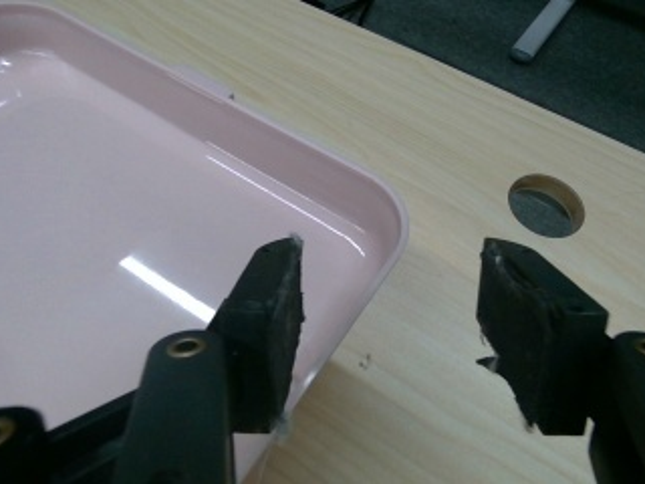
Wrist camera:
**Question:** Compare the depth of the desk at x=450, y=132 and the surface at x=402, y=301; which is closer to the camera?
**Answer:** surface at x=402, y=301

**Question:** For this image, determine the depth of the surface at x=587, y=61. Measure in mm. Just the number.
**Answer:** 1263

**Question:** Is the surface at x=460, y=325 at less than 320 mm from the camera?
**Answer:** yes

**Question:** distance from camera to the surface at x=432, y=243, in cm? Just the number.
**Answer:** 25.9

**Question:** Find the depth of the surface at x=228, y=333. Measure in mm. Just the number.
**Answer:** 71

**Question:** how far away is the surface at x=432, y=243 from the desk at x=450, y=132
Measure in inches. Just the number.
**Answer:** 3.7

